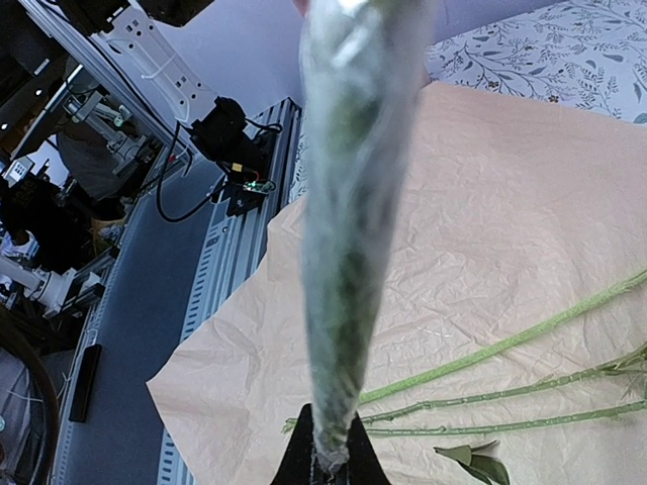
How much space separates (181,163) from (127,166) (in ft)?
1.897

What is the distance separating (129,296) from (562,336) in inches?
26.58

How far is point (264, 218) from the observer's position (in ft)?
1.563

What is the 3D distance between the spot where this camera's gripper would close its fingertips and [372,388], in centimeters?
18.1

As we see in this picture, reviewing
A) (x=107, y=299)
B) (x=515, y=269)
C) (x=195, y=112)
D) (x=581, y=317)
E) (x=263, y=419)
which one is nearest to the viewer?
(x=581, y=317)

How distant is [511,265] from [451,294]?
0.055m

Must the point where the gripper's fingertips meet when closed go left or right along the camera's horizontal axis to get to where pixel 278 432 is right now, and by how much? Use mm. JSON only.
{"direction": "left", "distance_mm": 44}

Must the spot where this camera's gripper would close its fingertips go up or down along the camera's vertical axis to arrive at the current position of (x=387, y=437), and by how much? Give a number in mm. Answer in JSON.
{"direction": "down", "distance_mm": 95}

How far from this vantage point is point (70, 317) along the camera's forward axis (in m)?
0.796

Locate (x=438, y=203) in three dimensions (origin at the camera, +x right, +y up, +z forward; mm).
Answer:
(106, 35, 310)

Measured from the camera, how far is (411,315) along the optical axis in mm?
274

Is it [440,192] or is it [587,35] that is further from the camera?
[587,35]

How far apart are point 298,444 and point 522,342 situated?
209mm

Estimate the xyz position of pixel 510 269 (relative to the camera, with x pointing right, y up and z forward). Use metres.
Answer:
(0.148, -0.023, 0.249)

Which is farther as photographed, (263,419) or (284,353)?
(284,353)

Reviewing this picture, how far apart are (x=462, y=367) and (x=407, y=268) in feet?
0.328

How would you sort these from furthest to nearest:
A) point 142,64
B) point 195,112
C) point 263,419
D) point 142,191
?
point 142,191 > point 195,112 > point 142,64 > point 263,419

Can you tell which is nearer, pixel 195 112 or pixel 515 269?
pixel 515 269

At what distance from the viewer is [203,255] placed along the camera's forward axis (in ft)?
1.679

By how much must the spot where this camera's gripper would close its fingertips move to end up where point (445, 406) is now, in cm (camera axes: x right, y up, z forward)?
(8.5, -6.7, 12.6)

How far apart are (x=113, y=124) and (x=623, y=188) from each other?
4.902 feet

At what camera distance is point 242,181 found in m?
0.520

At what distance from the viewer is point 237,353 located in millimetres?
344

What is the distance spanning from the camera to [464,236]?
0.928 feet

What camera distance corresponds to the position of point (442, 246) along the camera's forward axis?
0.946 feet

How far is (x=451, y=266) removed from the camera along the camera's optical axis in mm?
275

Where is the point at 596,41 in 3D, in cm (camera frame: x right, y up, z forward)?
(38.2, 28.1, 32.1)
